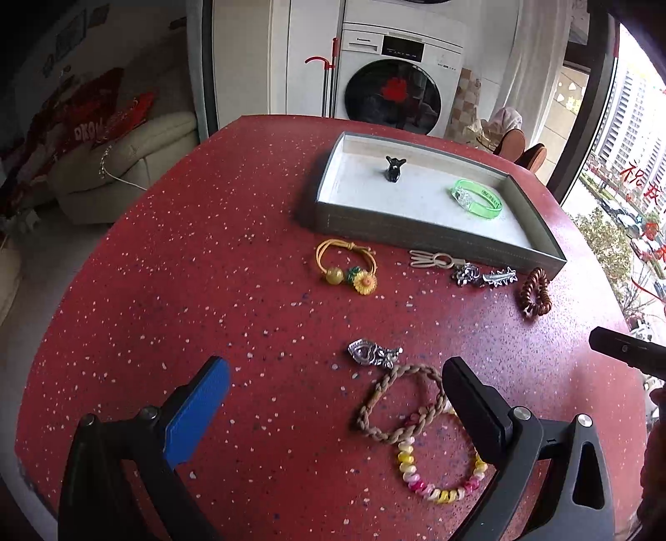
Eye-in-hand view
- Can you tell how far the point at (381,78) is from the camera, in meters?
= 0.941
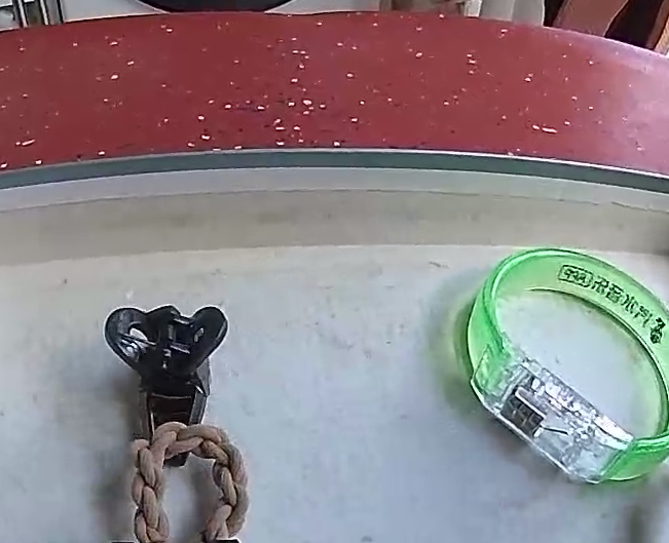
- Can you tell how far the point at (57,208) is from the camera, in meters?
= 0.172
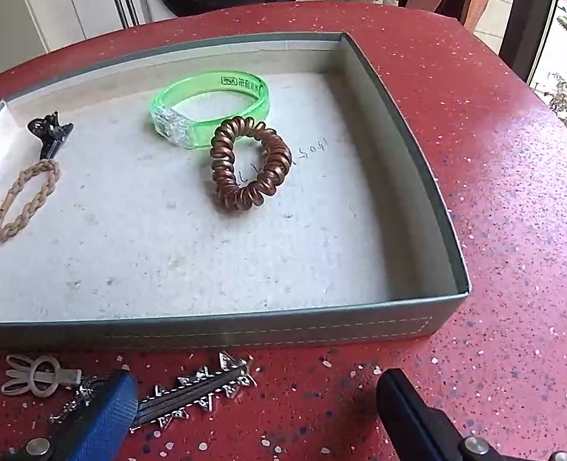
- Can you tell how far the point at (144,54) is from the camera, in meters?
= 0.227
